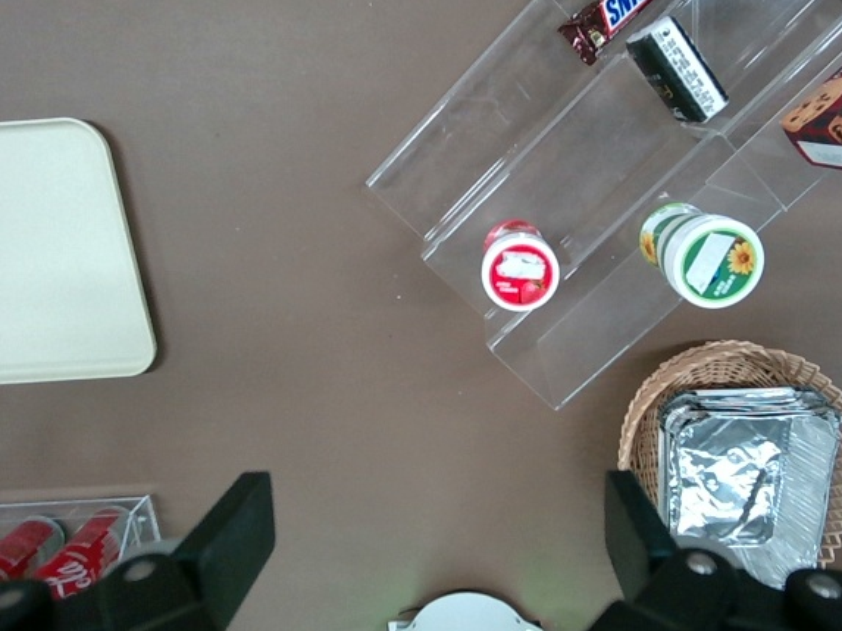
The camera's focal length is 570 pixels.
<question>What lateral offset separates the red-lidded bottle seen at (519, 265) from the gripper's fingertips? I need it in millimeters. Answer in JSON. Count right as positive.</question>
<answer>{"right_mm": 38}</answer>
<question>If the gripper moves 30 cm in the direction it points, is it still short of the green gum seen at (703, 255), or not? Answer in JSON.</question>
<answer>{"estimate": false}</answer>
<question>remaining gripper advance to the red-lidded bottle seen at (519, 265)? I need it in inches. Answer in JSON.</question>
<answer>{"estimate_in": 9.9}</answer>
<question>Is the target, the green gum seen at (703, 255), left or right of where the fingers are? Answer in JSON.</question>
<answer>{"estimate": "right"}</answer>
